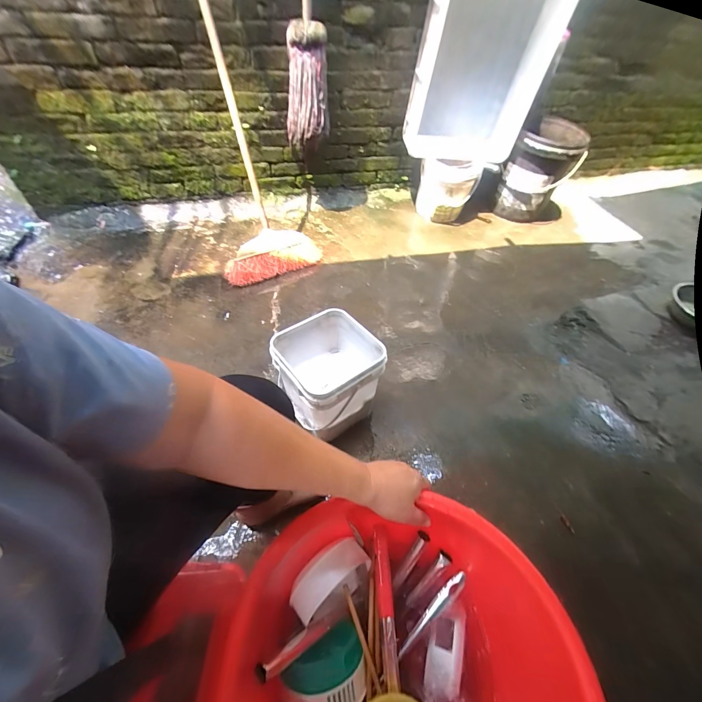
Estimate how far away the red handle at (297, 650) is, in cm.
43.1
